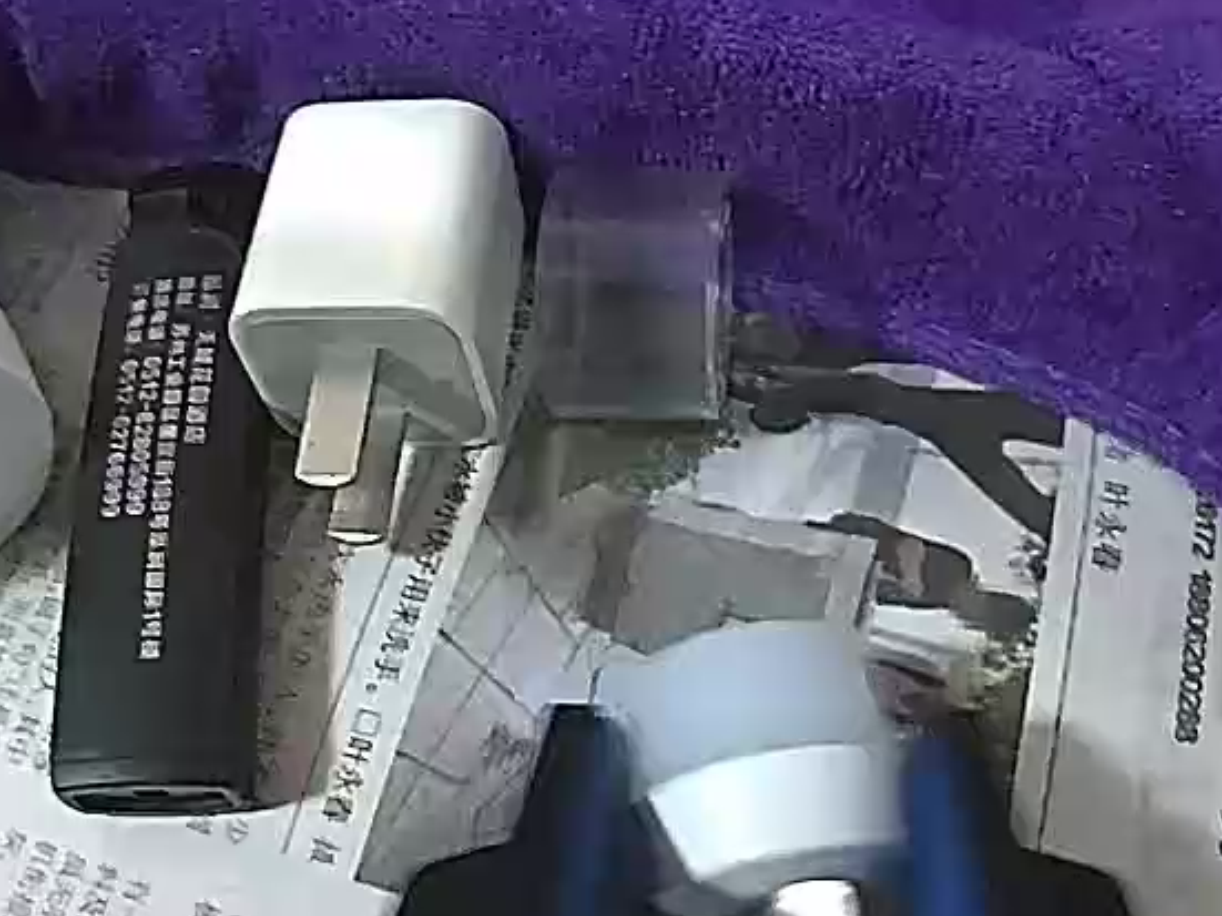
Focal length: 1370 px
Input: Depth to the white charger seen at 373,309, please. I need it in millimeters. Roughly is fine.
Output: 129 mm
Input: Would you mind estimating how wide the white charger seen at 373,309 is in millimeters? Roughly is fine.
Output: 29 mm
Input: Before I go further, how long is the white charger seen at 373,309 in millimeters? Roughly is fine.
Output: 47 mm
